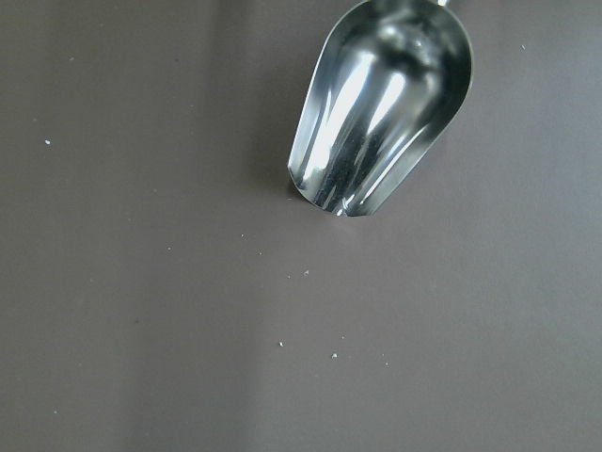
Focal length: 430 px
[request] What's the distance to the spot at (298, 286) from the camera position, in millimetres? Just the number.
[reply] 320
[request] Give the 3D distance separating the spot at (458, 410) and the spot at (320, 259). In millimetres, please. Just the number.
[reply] 149
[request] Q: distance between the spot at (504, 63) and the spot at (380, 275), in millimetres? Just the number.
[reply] 181
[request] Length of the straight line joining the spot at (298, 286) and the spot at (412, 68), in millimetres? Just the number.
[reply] 172
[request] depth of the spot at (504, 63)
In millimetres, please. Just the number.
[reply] 320
